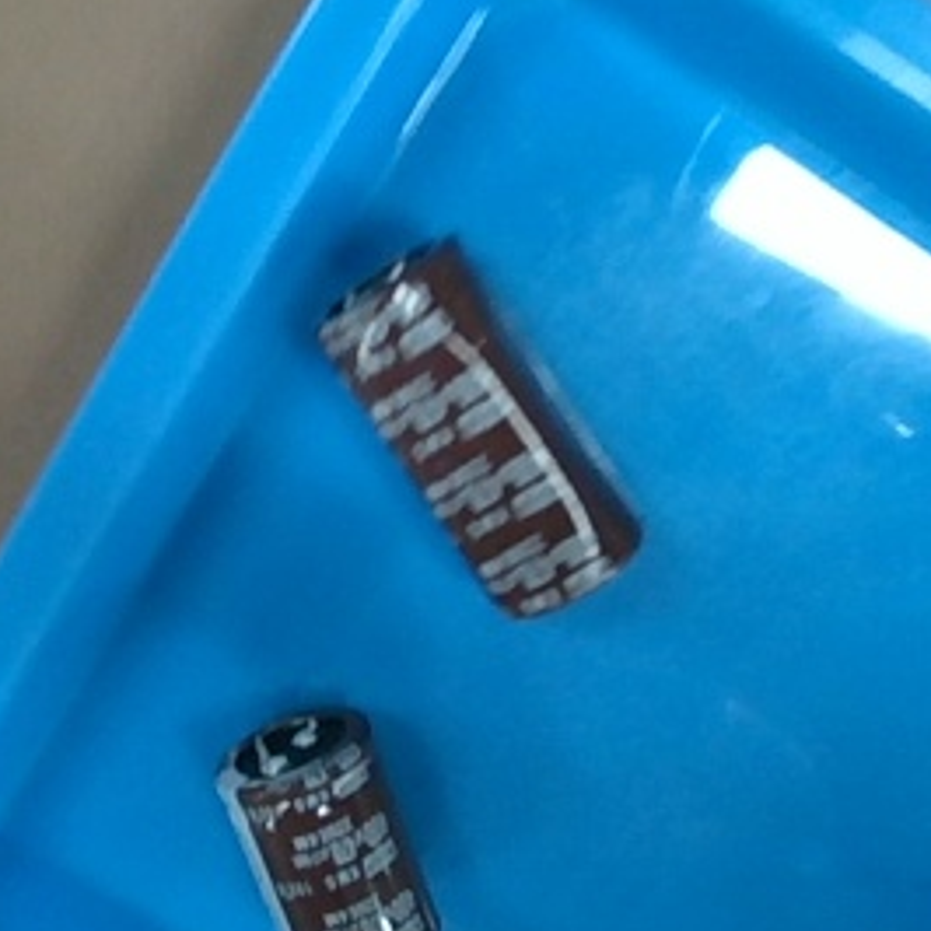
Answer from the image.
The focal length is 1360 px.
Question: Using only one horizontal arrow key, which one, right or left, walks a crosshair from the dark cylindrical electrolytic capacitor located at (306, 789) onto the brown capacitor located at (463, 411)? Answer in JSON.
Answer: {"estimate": "right"}

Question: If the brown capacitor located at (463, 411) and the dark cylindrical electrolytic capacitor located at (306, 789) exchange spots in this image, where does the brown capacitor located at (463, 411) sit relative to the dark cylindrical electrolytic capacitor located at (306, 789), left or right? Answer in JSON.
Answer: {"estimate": "left"}

